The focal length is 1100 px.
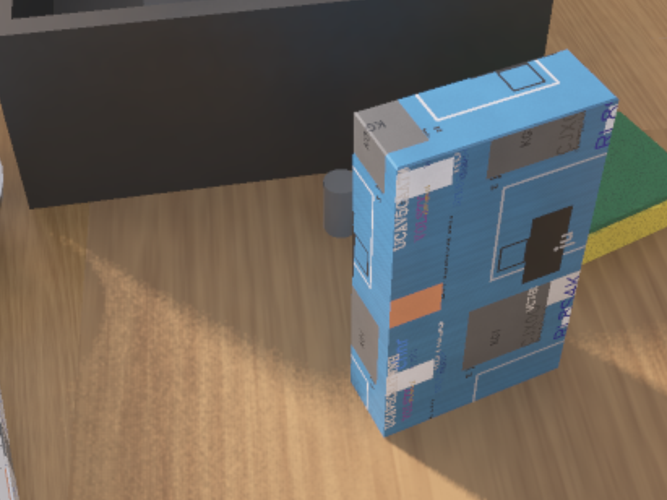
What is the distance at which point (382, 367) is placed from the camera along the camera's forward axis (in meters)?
0.496

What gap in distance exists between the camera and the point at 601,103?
0.430m

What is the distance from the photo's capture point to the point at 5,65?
56.6cm

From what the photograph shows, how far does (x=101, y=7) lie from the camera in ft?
2.541

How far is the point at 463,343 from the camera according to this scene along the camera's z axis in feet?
1.651

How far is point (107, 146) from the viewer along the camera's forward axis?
2.020 feet
